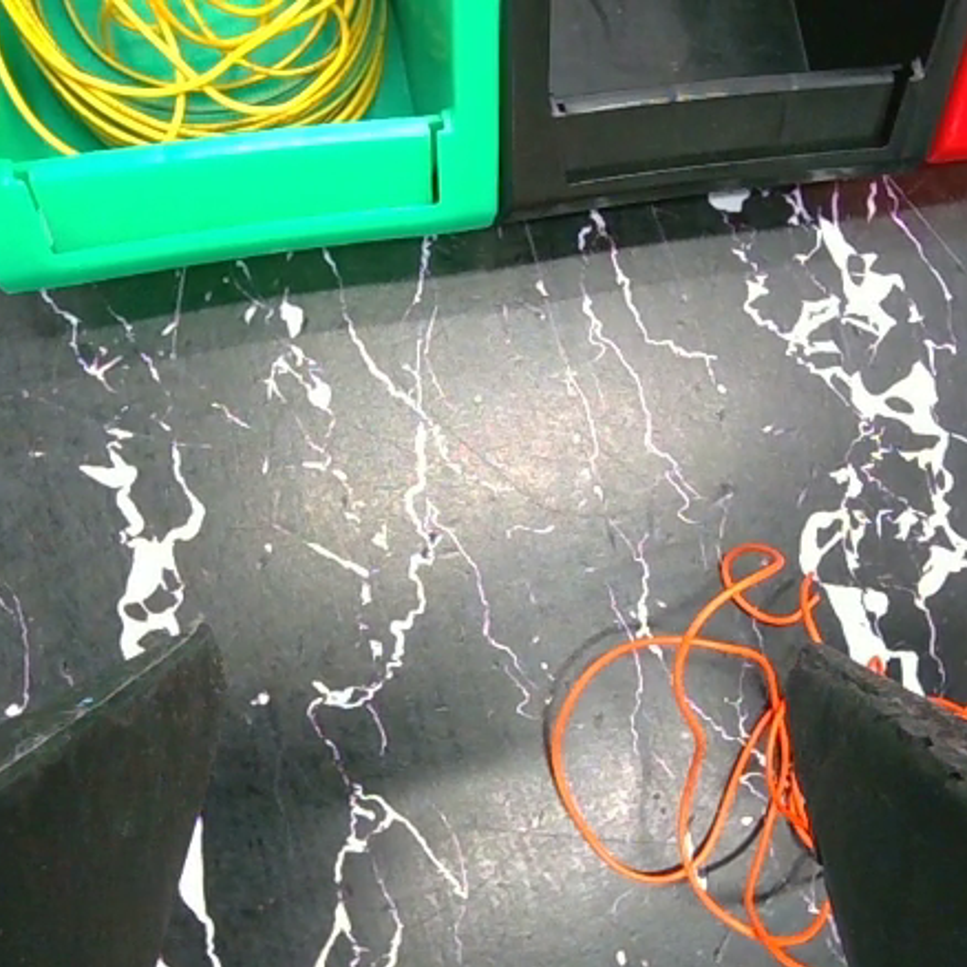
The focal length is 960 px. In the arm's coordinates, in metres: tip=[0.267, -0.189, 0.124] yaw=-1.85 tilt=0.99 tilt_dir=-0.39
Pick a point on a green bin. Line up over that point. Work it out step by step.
Green bin: at (111, 210)
Where the gripper would land: (433, 646)
Gap right in the picture ≈ -0.077 m
Gap up in the picture ≈ 0.098 m
Picture right, in the arm's axes = (cos(yaw), sin(yaw)) = (cos(-1.85), sin(-1.85)) = (-0.276, -0.961)
Picture up, in the arm's axes = (-sin(yaw), cos(yaw)) = (0.961, -0.276)
Move = gap right × picture right + gap up × picture up = -0.077 × (-0.276, -0.961) + 0.098 × (0.961, -0.276) = (0.115, 0.047) m
Target = tip + move = (0.267, -0.189) + (0.115, 0.047) = (0.382, -0.142) m
Distance to move = √(0.115² + 0.047²) = 0.124 m
Lined up before the move (within 0.02 m)? 0.124 ≥ 0.02, so no
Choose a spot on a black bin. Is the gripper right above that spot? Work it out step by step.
Black bin: at (676, 98)
Where the gripper would land: (433, 646)
Gap right in the picture ≈ 0.053 m
Gap up in the picture ≈ 0.133 m
Picture right, in the arm's axes = (cos(yaw), sin(yaw)) = (cos(-1.85), sin(-1.85)) = (-0.276, -0.961)
Picture up, in the arm's axes = (-sin(yaw), cos(yaw)) = (0.961, -0.276)
Move = gap right × picture right + gap up × picture up = 0.053 × (-0.276, -0.961) + 0.133 × (0.961, -0.276) = (0.113, -0.088) m
Target = tip + move = (0.267, -0.189) + (0.113, -0.088) = (0.380, -0.277) m
Distance to move = √(0.113² + (-0.088)²) = 0.143 m
Lined up (within 0.02 m)? 0.143 ≥ 0.02, so no
